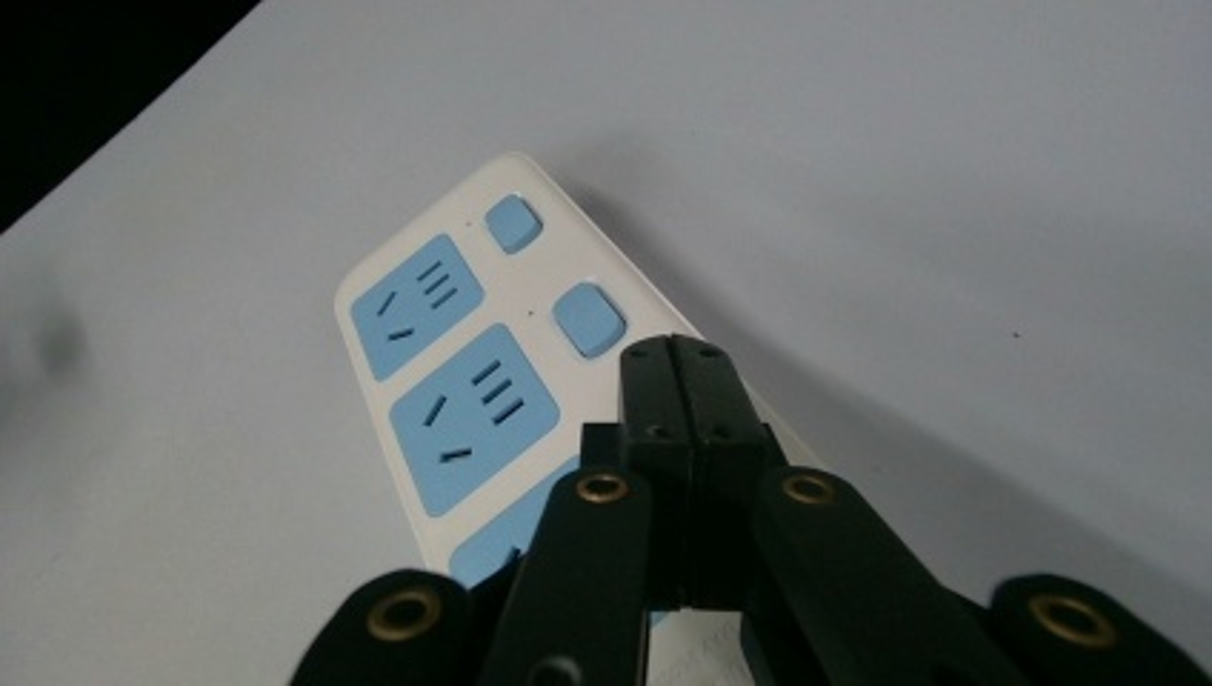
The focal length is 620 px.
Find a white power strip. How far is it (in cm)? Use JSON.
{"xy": [493, 307], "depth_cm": 14.7}
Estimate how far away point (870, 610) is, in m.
0.053
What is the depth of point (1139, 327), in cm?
11.7
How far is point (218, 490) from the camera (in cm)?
20.1
